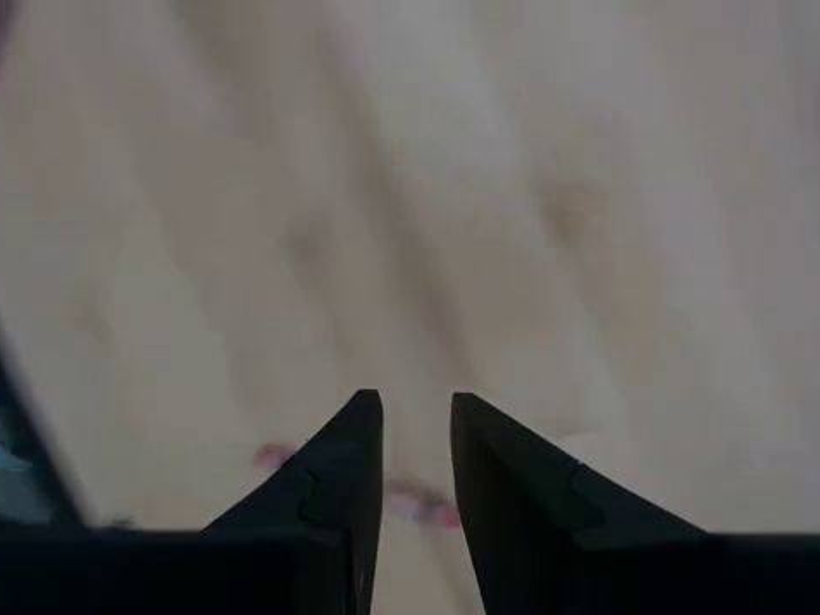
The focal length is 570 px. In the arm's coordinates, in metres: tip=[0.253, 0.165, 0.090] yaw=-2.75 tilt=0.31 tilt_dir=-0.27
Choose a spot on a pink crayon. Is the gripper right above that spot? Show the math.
Pink crayon: pixel (407, 491)
Spot straight below the gripper: (465, 319)
Error right in the image ~ -0.020 m
Error up in the image ~ -0.071 m
Image right, in the arm's axes = (cos(yaw), sin(yaw)) = (cos(-2.75), sin(-2.75)) = (-0.924, -0.382)
Image up, in the arm's axes = (-sin(yaw), cos(yaw)) = (0.382, -0.924)
Move = error right * image right + error up * image up = -0.020 * (-0.924, -0.382) + (-0.071) * (0.382, -0.924) = (-0.009, 0.073) m
Goal = tip + move = (0.253, 0.165) + (-0.009, 0.073) = (0.244, 0.238) m
Distance to move = sqrt((-0.009)**2 + 0.073**2) = 0.074 m
Lined up (within 0.02 m)? 0.074 >= 0.02, so no
